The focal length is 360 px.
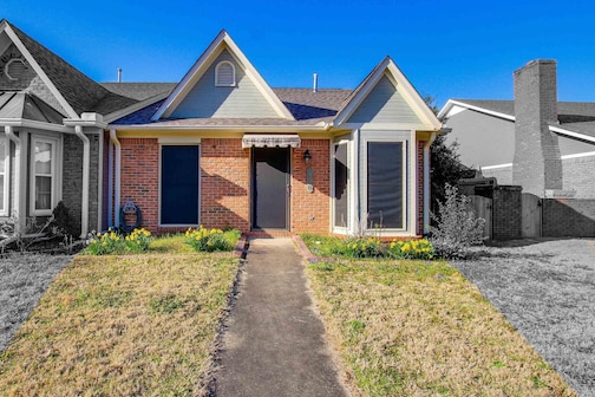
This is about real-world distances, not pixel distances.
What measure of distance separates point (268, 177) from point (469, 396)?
30.8ft

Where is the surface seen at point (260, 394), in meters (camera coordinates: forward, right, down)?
(4.20, -0.44, 2.25)

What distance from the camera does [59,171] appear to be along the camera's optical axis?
1106 cm

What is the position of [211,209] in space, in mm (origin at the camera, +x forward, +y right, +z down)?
(12141, -2936, 377)

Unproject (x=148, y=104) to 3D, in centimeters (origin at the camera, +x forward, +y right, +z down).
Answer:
(1314, -562, -353)

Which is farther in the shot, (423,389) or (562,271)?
(562,271)

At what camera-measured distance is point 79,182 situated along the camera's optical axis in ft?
37.0

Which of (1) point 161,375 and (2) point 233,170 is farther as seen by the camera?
(2) point 233,170

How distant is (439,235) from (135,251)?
8.41 m

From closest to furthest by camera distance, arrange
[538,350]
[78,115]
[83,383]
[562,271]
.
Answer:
[83,383] < [538,350] < [562,271] < [78,115]

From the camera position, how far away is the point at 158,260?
852 centimetres

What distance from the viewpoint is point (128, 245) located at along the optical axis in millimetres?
9234

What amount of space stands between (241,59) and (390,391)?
11.4m

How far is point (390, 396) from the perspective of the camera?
4.17 meters

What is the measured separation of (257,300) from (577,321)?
17.3ft

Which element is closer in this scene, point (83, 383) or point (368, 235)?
point (83, 383)

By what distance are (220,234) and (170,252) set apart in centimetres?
145

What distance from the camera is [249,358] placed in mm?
4893

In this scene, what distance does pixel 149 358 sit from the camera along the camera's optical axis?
15.1ft

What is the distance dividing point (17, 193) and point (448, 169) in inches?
656

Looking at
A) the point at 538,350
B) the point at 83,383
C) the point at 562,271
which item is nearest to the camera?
the point at 83,383

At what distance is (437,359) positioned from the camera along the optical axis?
495cm

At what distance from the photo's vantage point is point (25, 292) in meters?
6.45
